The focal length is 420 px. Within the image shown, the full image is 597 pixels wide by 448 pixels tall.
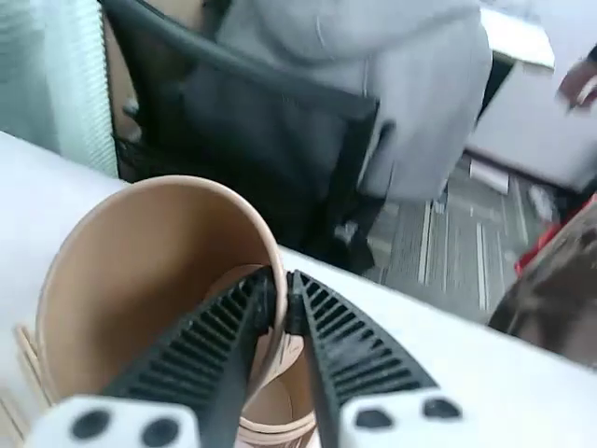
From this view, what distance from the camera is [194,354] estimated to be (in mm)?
94

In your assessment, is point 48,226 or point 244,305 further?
point 48,226

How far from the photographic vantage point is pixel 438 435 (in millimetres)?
71

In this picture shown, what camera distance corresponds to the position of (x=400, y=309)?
496 mm

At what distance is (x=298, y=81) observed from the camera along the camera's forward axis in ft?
1.752

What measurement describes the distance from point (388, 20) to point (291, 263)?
1.159 ft

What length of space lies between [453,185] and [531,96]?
1.673ft

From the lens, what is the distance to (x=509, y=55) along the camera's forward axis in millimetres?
1285

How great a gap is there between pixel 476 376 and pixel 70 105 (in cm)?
110.3

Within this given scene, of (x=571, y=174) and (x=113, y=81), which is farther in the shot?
(x=571, y=174)

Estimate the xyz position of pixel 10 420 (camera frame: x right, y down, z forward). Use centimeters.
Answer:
(-22.7, 15.0, 31.9)

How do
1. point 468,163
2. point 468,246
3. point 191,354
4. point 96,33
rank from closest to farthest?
1. point 191,354
2. point 96,33
3. point 468,246
4. point 468,163

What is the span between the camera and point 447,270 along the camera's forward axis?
161.4 cm

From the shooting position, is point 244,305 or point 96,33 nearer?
point 244,305

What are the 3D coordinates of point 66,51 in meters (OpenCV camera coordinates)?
(-0.568, -0.409, 0.998)

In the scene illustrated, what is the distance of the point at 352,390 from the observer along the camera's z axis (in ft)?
0.281

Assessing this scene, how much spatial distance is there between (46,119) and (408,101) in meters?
0.880

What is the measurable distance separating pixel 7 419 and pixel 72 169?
295mm

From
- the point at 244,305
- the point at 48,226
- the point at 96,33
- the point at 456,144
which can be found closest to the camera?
the point at 244,305

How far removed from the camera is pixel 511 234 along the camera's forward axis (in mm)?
1871

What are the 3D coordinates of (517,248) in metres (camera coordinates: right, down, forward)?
(0.902, 0.104, 1.809)

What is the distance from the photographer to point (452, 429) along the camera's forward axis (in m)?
0.072

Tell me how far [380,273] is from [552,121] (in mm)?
1178
